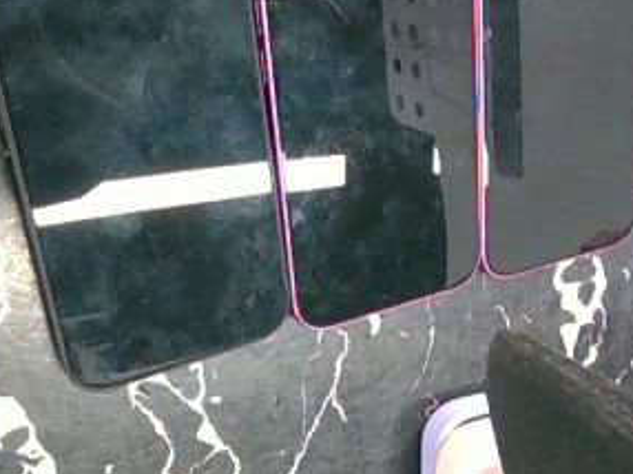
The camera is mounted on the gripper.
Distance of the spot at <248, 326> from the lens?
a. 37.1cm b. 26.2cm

b

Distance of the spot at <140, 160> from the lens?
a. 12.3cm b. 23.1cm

b

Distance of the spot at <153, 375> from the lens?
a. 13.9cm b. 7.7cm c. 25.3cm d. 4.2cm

c

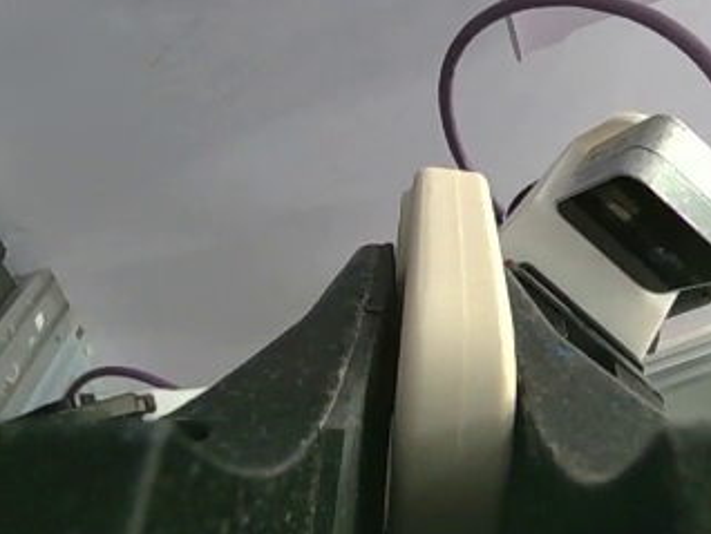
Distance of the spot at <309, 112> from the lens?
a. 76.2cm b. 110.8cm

a

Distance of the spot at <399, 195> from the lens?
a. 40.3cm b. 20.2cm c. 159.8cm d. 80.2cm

d

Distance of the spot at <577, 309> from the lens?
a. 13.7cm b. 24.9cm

b

